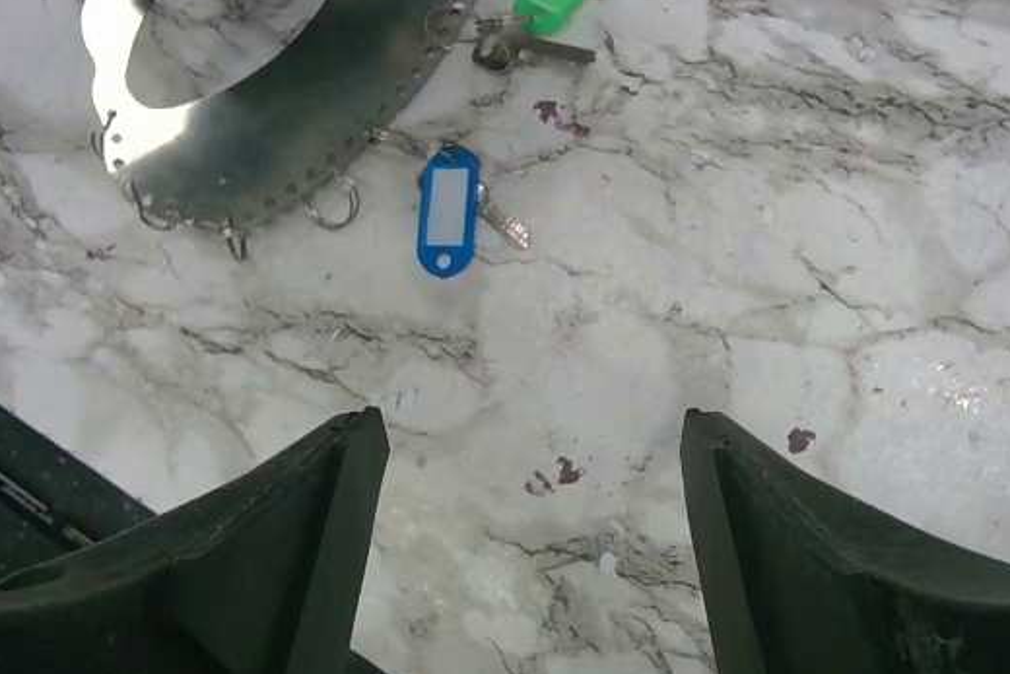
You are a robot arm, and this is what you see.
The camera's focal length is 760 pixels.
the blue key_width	2.2 cm
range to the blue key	29.1 cm
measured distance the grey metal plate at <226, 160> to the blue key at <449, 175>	10.0 cm
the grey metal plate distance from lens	31.5 cm
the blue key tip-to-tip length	5.2 cm
